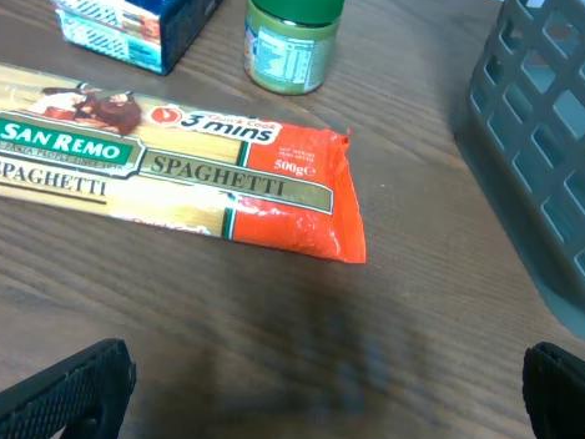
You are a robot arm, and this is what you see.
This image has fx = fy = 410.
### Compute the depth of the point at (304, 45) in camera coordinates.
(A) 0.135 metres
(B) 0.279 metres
(B) 0.279 metres

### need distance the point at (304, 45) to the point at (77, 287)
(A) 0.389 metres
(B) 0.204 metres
(B) 0.204 metres

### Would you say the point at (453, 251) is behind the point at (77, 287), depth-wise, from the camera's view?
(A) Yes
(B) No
(A) Yes

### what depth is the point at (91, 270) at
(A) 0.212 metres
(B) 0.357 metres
(A) 0.212 metres

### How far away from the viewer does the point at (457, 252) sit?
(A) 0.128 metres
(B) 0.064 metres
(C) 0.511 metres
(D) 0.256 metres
(D) 0.256 metres

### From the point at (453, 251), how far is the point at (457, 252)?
0.003 metres

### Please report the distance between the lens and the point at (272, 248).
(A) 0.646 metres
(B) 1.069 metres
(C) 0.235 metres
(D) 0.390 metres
(C) 0.235 metres

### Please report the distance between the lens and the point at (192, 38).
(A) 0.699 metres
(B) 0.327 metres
(B) 0.327 metres

